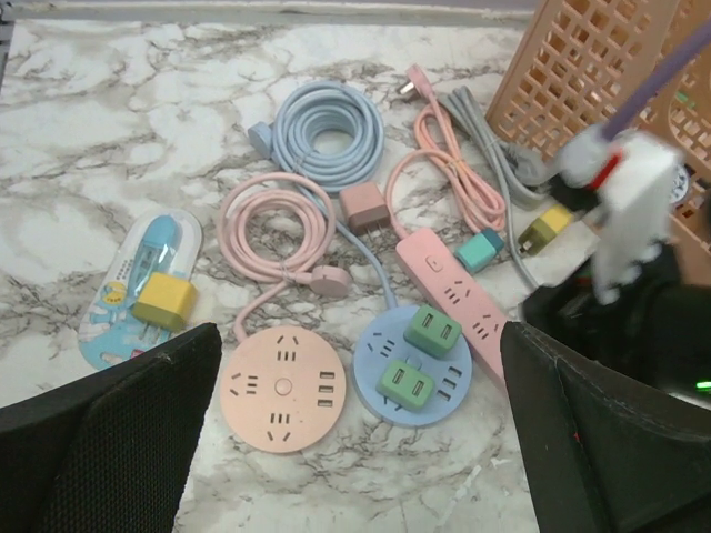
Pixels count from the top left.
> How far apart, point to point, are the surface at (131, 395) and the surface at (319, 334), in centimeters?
37.0 centimeters
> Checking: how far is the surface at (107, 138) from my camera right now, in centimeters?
53.0 centimeters
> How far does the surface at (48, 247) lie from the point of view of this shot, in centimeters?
48.2 centimeters
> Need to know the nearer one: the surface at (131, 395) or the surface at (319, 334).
The surface at (131, 395)
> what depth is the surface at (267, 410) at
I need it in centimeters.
41.0 centimeters
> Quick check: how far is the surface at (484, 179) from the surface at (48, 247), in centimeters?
45.4 centimeters
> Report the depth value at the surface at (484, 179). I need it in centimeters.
53.7 centimeters
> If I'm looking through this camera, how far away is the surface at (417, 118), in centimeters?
54.4 centimeters
